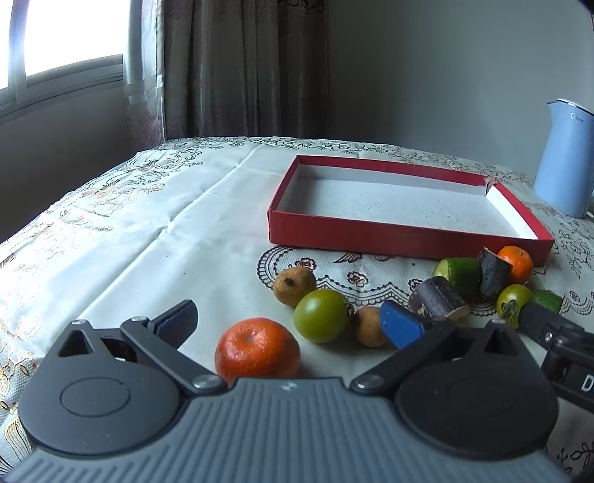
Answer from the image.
Give the depth of the surface at (372,200) relative to the camera. Use cm. Return JSON.
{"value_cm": 33.4}
Give the depth of the surface at (205,336) relative to the camera. Use cm. Return JSON.
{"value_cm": 16.5}
Give the depth of the surface at (70,113) relative to the camera. Use cm. Return JSON.
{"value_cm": 56.2}
Give the depth of the surface at (145,136) relative to the camera. Use cm. Return JSON.
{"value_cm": 69.0}
Give the depth of the surface at (514,142) relative to the camera. Use cm. Return JSON.
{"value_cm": 76.9}
